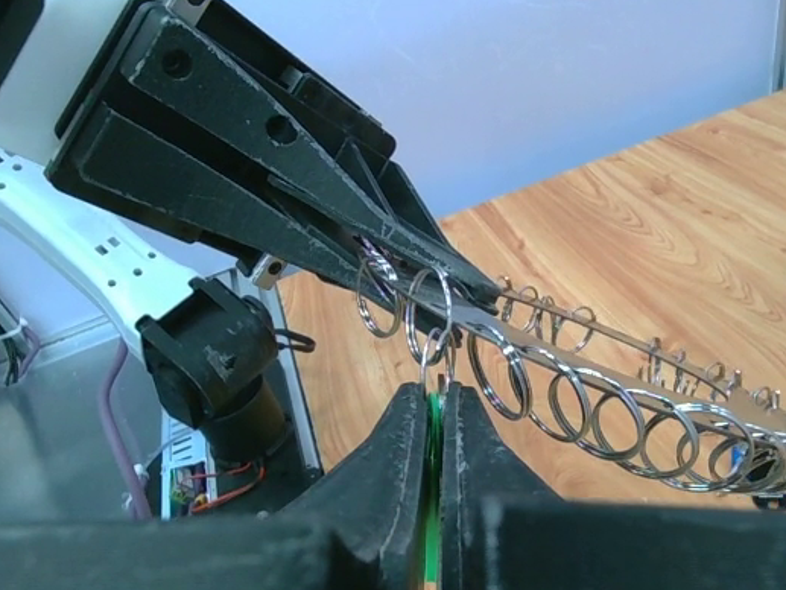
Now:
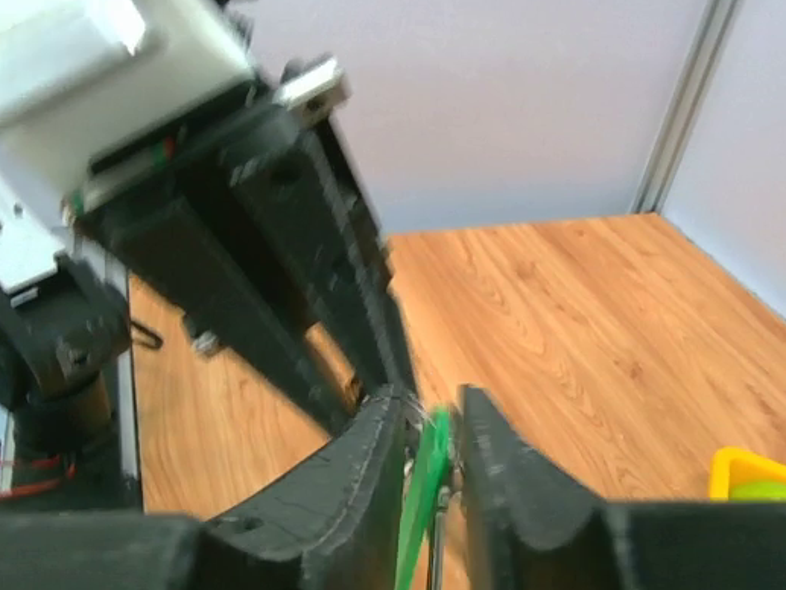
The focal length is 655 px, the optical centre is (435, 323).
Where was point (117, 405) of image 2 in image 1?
[290, 408]
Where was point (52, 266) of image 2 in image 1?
[190, 292]
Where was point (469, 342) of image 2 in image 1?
[612, 272]
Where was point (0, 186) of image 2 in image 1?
[135, 242]
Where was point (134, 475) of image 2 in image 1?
[316, 466]
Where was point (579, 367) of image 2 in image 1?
[742, 265]
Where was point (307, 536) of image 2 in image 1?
on the gripper
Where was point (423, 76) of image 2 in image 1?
[499, 23]
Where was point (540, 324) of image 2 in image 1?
[688, 234]
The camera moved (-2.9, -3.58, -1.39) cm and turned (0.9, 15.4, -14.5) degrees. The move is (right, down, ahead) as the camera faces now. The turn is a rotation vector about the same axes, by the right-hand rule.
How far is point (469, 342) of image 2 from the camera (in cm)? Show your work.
In image 1: (612, 272)
Lens distortion: small
Corrected for the turn = (612, 272) rotated by (-0.9, -15.4, 14.5) degrees = (439, 306)
Shift in y = 306 - 342 = -36 px
Pixels from centre = 306 - 323 = -17 px
Depth = (focal length * move down - pixels from centre * move ahead) / shift = (655 * (-3.58) - (-17) * (-1.39)) / (-36) = (-2344.9 - 23.63) / (-36) = -2368.53 / (-36) = 65.8 cm
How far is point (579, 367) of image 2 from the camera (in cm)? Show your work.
In image 1: (742, 265)
Lens distortion: small
Corrected for the turn = (742, 265) rotated by (-0.9, -15.4, 14.5) degrees = (552, 331)
Shift in y = 331 - 367 = -36 px
Pixels from centre = 331 - 323 = 8 px
Depth = (focal length * move down - pixels from centre * move ahead) / shift = (655 * (-3.58) - 8 * (-1.39)) / (-36) = (-2344.9 - (-11.12)) / (-36) = -2333.78 / (-36) = 64.8 cm
